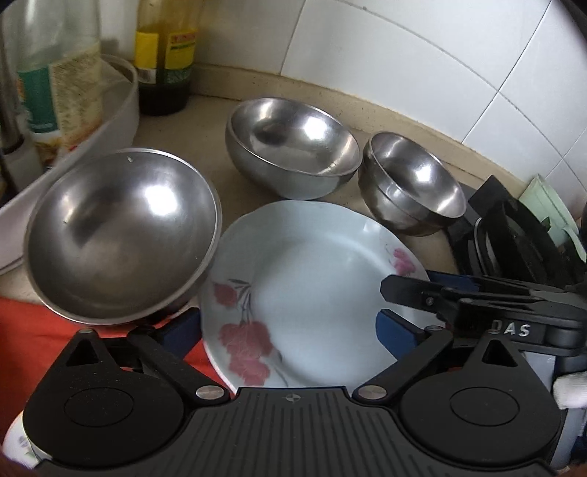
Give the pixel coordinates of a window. No window in view, so I can't say.
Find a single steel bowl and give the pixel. <294, 142>
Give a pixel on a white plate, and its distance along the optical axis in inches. <316, 279>, 7.4 inches
